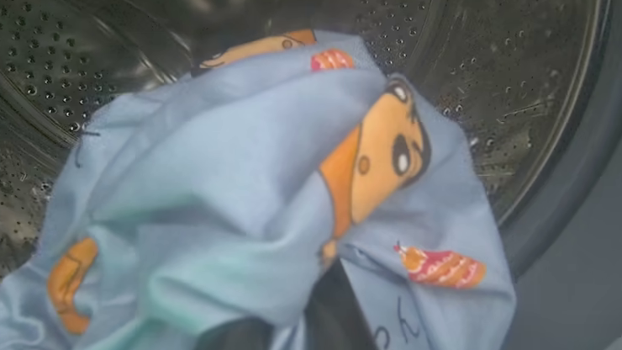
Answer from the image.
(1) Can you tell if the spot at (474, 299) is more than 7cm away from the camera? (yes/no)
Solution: Yes.
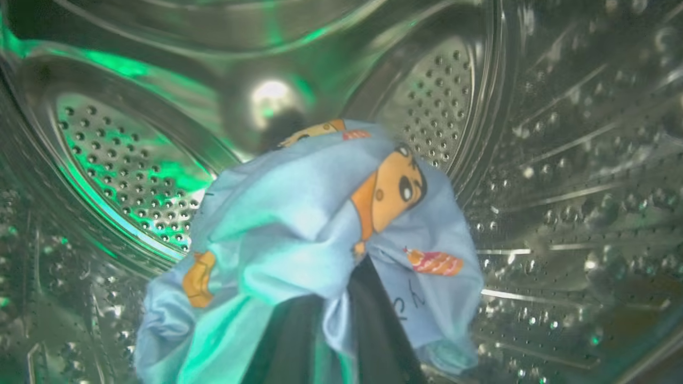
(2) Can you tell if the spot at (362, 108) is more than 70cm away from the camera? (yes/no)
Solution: No.
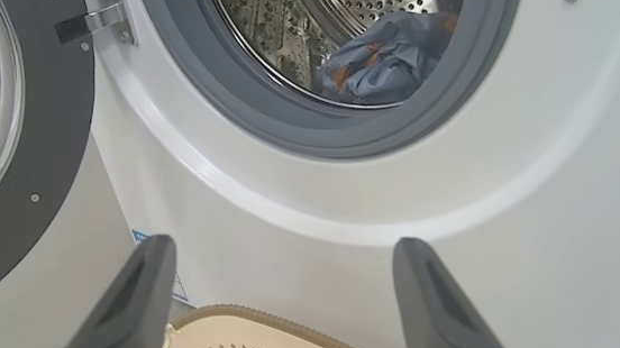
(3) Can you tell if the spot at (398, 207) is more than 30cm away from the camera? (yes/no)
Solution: Yes.
